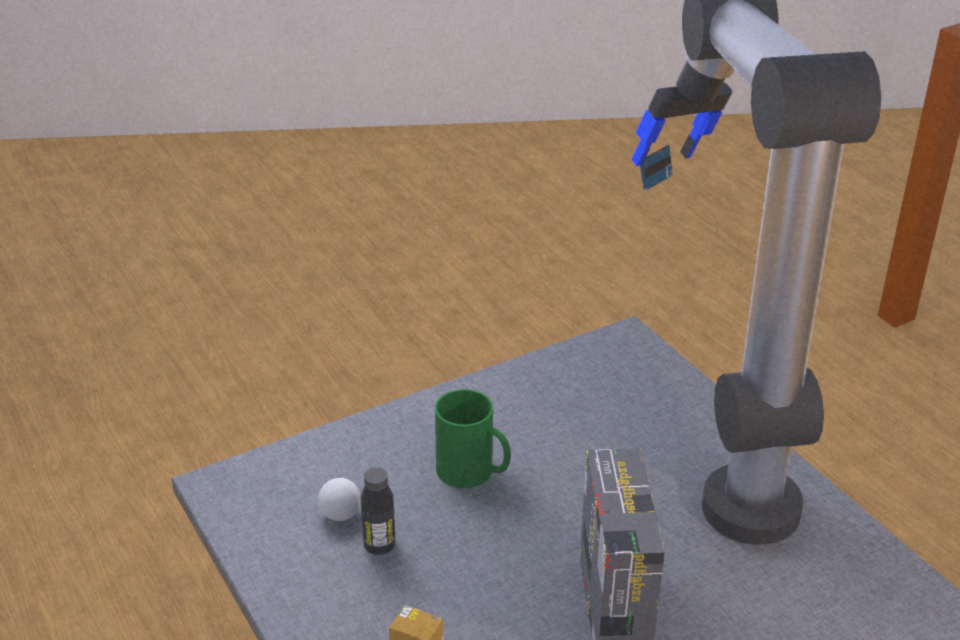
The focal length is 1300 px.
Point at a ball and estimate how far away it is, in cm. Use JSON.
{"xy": [339, 499], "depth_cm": 170.8}
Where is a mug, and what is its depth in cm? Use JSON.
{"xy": [468, 442], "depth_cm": 174.9}
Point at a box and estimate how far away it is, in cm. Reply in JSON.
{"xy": [620, 547], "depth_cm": 144.5}
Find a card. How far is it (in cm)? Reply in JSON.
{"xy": [656, 168], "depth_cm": 204.9}
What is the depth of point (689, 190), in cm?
384.7
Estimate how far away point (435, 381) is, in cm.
309.1
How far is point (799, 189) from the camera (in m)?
1.445
